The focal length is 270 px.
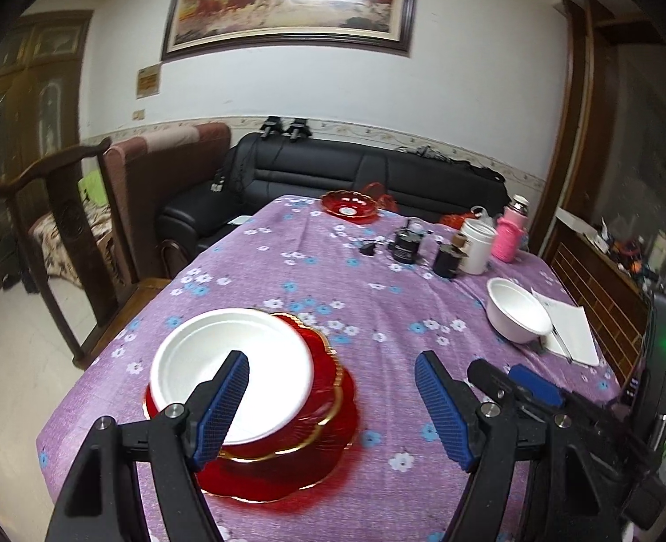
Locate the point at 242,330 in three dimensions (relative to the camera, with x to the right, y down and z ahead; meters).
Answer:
(-0.083, 0.054, 0.238)

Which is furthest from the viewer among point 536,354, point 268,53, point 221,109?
point 221,109

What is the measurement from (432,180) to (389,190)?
0.891ft

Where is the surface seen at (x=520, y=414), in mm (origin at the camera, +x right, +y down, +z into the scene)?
(91, 69, 96)

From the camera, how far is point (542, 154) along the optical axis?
1.420m

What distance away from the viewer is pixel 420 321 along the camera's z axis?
408 mm

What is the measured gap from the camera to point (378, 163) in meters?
1.503

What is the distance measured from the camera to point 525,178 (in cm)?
153.7

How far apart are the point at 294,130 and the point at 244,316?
1610 millimetres

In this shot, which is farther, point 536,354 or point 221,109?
point 221,109

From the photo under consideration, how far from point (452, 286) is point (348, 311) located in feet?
0.788

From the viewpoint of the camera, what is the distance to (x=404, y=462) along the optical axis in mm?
218

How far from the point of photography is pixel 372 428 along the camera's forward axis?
0.251 meters

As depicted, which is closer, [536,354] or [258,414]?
[258,414]

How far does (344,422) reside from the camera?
0.205m

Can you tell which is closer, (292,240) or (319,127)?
(292,240)

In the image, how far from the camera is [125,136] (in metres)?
1.782

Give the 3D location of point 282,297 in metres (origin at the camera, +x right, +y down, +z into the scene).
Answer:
(-0.079, 0.041, 0.418)

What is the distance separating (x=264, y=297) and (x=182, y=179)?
1.315 m

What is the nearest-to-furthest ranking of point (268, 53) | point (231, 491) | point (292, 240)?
point (231, 491), point (292, 240), point (268, 53)

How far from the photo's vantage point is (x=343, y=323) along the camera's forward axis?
38.7 cm

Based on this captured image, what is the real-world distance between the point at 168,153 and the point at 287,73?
961 millimetres

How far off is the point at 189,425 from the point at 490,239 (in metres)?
0.607
